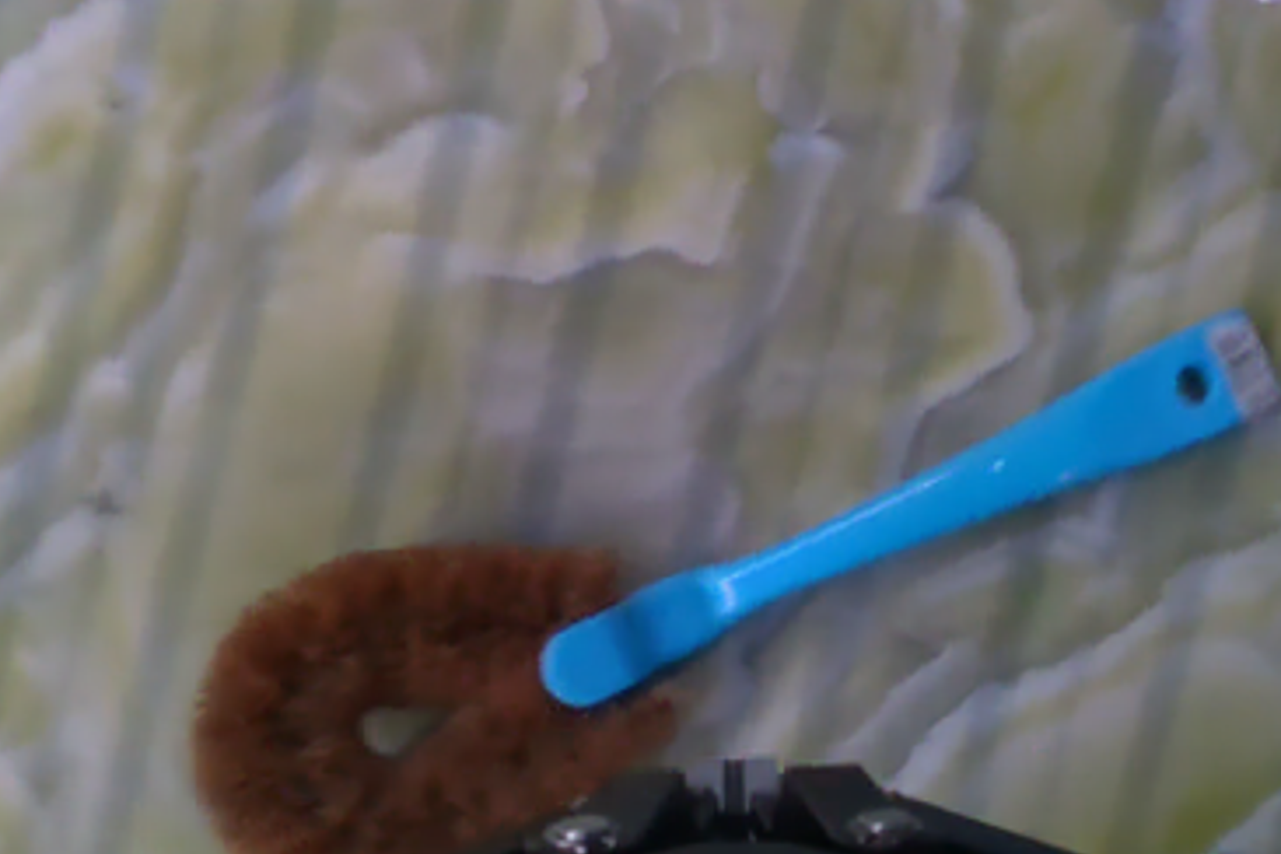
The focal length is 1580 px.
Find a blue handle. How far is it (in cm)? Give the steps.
Location: (950, 498)
Edge pixels: (545, 685), (1266, 352)
Apparent size = sqrt((1266 - 545)^2 + (685 - 352)^2) = 794 px
Actual size ≈ 18.4 cm
Depth = focal length * actual size / apparent size = 1580 * 18.4 / 794 = 36.6 cm
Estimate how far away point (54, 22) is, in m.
0.385
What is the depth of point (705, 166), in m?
0.384
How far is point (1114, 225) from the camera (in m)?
0.384
